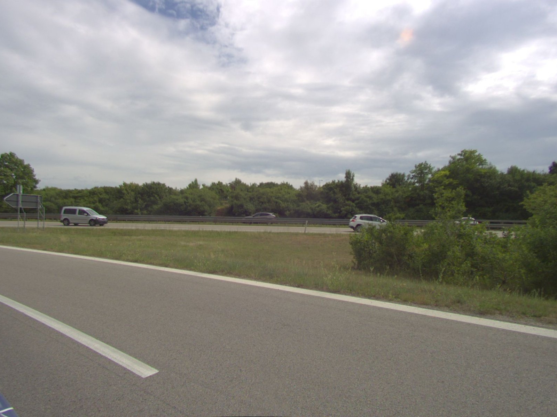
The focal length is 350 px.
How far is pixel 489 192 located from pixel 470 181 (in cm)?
304

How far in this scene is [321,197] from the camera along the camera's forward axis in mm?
61775

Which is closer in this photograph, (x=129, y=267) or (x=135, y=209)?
(x=129, y=267)

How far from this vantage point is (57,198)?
203 ft

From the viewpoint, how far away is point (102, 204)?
197ft

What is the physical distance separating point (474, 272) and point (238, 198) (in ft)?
166

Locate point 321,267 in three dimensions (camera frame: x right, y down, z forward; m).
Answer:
(1.80, 2.47, 15.02)

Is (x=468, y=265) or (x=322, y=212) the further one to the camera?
(x=322, y=212)

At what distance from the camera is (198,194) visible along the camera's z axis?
207 feet

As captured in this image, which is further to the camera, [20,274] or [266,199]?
[266,199]

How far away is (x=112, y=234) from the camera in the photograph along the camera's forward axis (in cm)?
2628

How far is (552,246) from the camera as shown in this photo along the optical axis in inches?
389

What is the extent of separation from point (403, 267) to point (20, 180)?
251 ft

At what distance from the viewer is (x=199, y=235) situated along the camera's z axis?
2554 cm

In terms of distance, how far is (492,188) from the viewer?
185 feet

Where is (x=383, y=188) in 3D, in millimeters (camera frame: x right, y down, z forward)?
(18494, -3446, 63381)

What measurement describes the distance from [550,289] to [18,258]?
16.0 m

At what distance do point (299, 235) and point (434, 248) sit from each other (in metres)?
14.7

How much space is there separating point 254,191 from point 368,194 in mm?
21346

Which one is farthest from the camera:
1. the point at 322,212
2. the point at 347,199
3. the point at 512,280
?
the point at 347,199

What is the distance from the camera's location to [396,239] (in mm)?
13407

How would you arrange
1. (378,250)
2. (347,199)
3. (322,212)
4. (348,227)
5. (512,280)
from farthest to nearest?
(347,199) → (322,212) → (348,227) → (378,250) → (512,280)

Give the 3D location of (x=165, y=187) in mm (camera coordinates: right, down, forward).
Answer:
(-21725, -3866, 65511)
